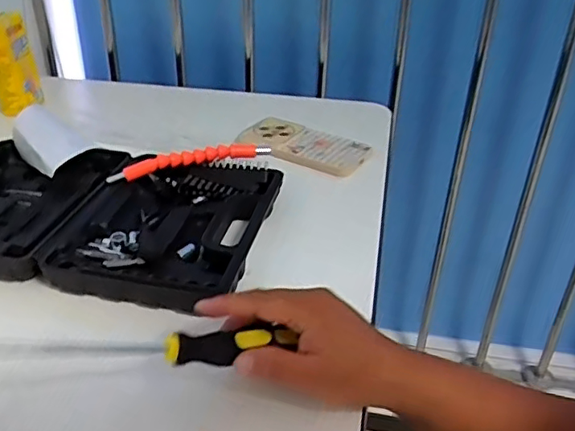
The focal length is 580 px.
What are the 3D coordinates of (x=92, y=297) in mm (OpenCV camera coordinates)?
(-164, 69, 476)

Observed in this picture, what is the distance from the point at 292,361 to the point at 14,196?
0.37 metres

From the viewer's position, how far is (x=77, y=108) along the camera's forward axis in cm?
104.1

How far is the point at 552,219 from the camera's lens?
113.3cm

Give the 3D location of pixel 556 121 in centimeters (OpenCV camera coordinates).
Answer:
(43.4, -15.1, 94.6)

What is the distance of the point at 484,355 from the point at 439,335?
103mm

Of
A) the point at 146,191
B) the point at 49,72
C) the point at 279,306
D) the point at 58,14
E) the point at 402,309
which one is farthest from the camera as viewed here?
the point at 402,309

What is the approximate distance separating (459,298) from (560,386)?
0.954 feet

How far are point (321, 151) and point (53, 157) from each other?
12.03 inches

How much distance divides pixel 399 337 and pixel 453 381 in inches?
38.25

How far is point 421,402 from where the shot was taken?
0.37m

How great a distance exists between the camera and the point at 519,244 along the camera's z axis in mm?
1189

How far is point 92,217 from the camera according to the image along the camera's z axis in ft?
1.75

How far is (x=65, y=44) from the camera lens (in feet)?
3.87

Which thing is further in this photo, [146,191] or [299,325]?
[146,191]

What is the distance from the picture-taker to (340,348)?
1.191 ft

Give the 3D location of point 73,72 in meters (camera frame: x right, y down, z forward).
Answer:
(-0.444, -0.296, 1.178)

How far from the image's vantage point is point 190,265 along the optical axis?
48.9 cm

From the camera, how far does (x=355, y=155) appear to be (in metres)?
0.69

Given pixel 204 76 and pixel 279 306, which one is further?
pixel 204 76

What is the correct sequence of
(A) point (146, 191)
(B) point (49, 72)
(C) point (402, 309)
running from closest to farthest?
(A) point (146, 191)
(B) point (49, 72)
(C) point (402, 309)

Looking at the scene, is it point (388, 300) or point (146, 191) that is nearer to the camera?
point (146, 191)

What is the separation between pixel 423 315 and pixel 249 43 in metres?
0.70
